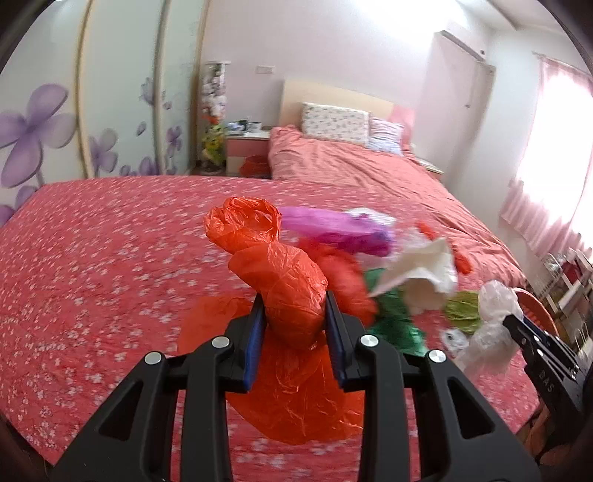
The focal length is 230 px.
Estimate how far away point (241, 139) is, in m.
1.895
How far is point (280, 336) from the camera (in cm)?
10.3
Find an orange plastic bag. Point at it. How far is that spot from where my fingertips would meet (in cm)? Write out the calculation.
Where the fingertips would meet: pixel (295, 301), depth: about 13.1 cm
Orange plastic bag: pixel (340, 268), depth: about 21.7 cm
Ahead = object depth - fingertip depth = 21.7 - 13.1 = 8.6 cm
Right of the fingertips: about 4.4 cm
Down from the fingertips: about -0.9 cm
Straight-line distance = sqrt(ahead^2 + right^2 + down^2) = sqrt(8.6^2 + 4.4^2 + (-0.9)^2) = 9.7 cm
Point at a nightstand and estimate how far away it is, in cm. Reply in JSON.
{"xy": [254, 142], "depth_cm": 192.3}
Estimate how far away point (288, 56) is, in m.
1.725
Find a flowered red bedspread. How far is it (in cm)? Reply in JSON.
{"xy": [106, 263], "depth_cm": 23.5}
